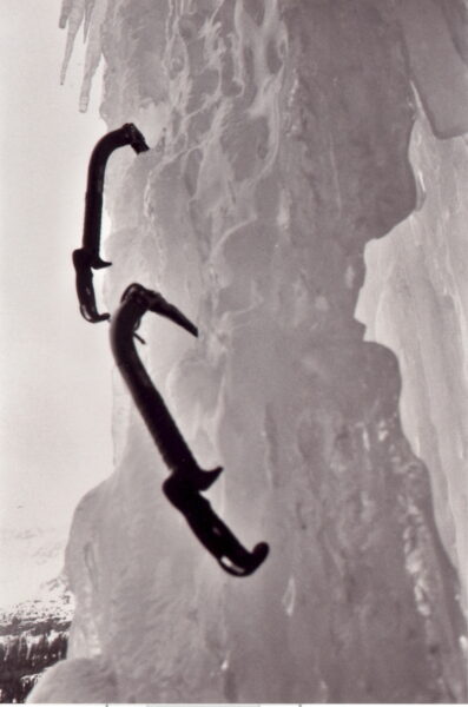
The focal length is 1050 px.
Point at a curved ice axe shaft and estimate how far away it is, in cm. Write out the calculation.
Location: (172, 435)
Edge pixels: (123, 296), (234, 574)
Size in pixels = √((234 - 123)² + (574 - 296)²) = 299 px
True size ≈ 48.0 cm
Depth = focal length · true size / size in pixels = 1050 · 48.0 / 299 = 168.6 cm
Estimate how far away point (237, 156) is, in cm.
222.5
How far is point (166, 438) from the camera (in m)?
1.70
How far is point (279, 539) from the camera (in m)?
1.87
